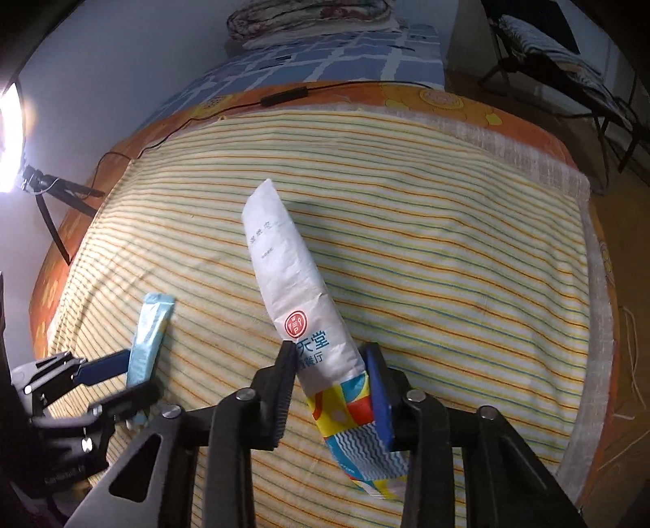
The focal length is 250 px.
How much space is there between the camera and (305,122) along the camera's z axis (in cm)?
20.9

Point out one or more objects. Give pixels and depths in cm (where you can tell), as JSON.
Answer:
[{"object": "tube", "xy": [152, 321], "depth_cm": 15.1}, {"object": "folding chair", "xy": [569, 61]}, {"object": "orange mattress", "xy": [406, 98], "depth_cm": 24.8}, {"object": "inline box", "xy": [284, 96], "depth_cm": 27.5}, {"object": "long white paper bag", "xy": [284, 260], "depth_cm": 12.6}]

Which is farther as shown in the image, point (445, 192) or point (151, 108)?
point (151, 108)

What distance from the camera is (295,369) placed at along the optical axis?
103 millimetres

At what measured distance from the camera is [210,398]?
0.13 meters

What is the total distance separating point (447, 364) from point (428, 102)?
307mm

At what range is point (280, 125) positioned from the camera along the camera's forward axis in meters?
0.21

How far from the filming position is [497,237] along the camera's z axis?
0.447 ft

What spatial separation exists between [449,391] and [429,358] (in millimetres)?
22

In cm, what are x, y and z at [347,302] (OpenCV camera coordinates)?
(1.1, 1.1, 13.8)

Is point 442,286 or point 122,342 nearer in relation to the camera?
point 442,286

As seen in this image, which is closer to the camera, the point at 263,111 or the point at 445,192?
the point at 445,192

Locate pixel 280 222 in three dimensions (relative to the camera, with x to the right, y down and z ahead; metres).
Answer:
(-0.026, -0.034, 0.136)

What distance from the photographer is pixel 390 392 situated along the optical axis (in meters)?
0.07

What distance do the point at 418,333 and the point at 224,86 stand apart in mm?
731

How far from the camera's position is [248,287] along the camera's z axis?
153mm

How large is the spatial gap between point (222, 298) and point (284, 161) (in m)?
0.12

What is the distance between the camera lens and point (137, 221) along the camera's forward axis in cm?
21.4
